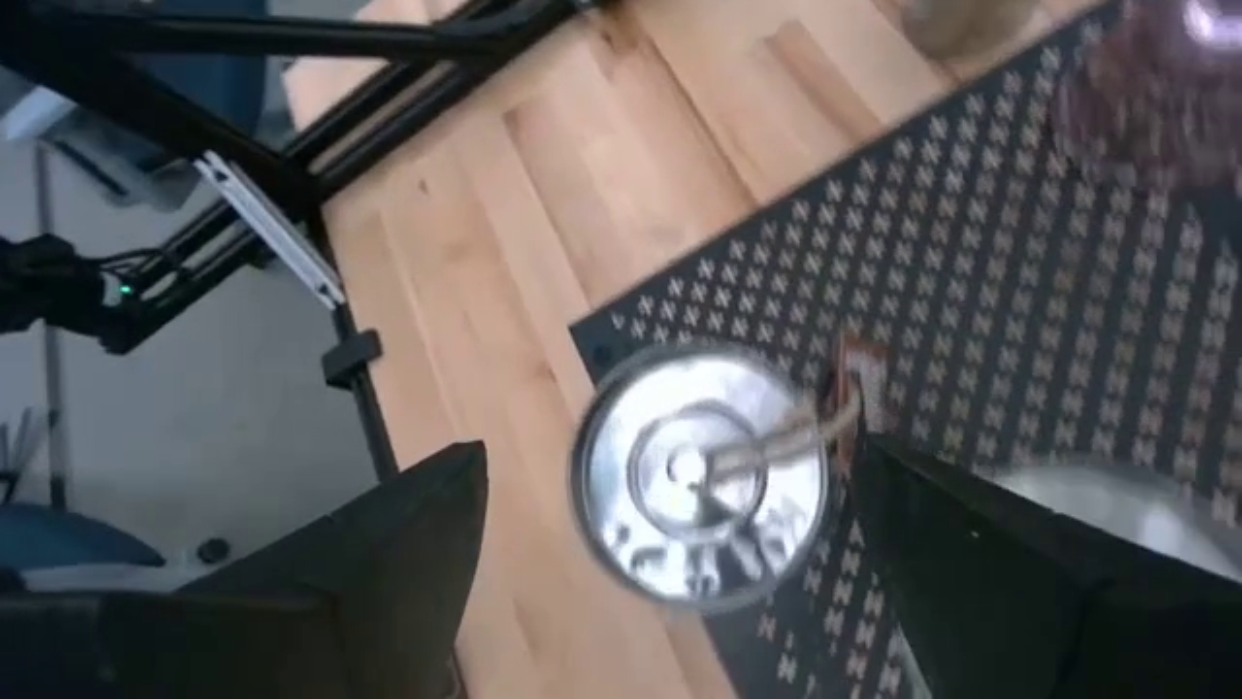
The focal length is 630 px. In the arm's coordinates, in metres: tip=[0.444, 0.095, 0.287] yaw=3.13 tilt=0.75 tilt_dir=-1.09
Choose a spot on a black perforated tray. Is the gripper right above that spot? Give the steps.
Black perforated tray: pixel (971, 309)
Spot straight below the gripper: (762, 488)
Gap right in the picture ~ 0.069 m
Gap up in the picture ~ 0.072 m
Picture right, in the arm's axes = (cos(yaw), sin(yaw)) = (cos(3.13), sin(3.13)) = (-1.000, 0.012)
Picture up, in the arm's axes = (-sin(yaw), cos(yaw)) = (-0.012, -1.000)
Move = gap right * picture right + gap up * picture up = 0.069 * (-1.000, 0.012) + 0.072 * (-0.012, -1.000) = (-0.070, -0.071) m
New position = tip + move = (0.444, 0.095) + (-0.070, -0.071) = (0.374, 0.024) m
Distance to move = sqrt((-0.070)**2 + (-0.071)**2) = 0.100 m
Lined up (within 0.02 m)? 0.100 >= 0.02, so no
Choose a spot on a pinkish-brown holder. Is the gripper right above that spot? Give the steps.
Pinkish-brown holder: pixel (1165, 88)
Spot straight below the gripper: (762, 488)
Gap right in the picture ~ 0.133 m
Gap up in the picture ~ 0.134 m
Picture right, in the arm's axes = (cos(yaw), sin(yaw)) = (cos(3.13), sin(3.13)) = (-1.000, 0.012)
Picture up, in the arm's axes = (-sin(yaw), cos(yaw)) = (-0.012, -1.000)
Move = gap right * picture right + gap up * picture up = 0.133 * (-1.000, 0.012) + 0.134 * (-0.012, -1.000) = (-0.135, -0.132) m
New position = tip + move = (0.444, 0.095) + (-0.135, -0.132) = (0.309, -0.037) m
Distance to move = sqrt((-0.135)**2 + (-0.132)**2) = 0.189 m
Lined up (within 0.02 m)? 0.189 >= 0.02, so no
